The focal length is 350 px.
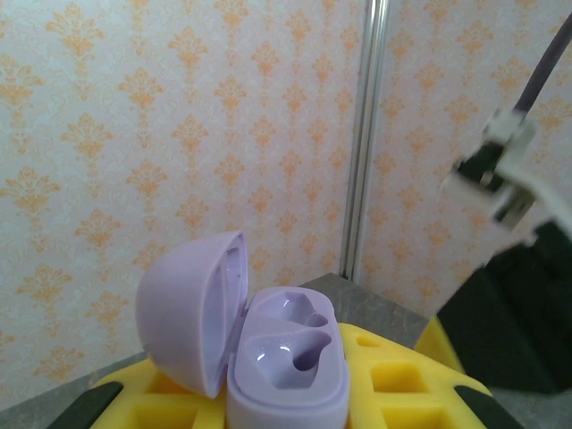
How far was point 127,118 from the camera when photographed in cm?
46.9

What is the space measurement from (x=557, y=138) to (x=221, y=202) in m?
0.553

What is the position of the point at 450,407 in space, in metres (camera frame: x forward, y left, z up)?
(0.055, -0.027, -0.031)

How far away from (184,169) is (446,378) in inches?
20.69

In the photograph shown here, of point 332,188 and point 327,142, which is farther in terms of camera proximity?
point 332,188

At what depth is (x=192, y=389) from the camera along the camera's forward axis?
56 mm

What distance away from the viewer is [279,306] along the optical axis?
0.085 m

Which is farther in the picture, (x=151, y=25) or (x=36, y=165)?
(x=151, y=25)

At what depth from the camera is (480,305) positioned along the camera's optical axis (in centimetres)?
16.6

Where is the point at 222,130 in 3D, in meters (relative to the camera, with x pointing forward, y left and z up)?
(0.572, 0.097, 0.139)

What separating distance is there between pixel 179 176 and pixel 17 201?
0.678 ft

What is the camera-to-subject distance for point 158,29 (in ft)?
1.529

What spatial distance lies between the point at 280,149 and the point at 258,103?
0.324 feet

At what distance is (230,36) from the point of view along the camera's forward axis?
1.763ft

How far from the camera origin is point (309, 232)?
78.8 cm

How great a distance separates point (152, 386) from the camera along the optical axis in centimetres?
6.3

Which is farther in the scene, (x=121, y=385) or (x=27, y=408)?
(x=27, y=408)

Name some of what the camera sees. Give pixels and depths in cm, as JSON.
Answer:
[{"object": "wall", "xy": [180, 134], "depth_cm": 52.5}, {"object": "open lilac case", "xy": [192, 313], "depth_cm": 5.2}]
